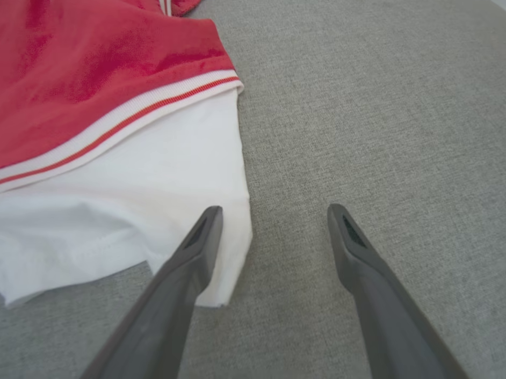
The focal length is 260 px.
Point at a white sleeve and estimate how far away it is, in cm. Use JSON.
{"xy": [117, 191], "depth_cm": 12.4}
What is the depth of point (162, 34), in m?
0.140
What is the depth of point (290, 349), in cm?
10.3
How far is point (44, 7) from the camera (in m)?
0.164
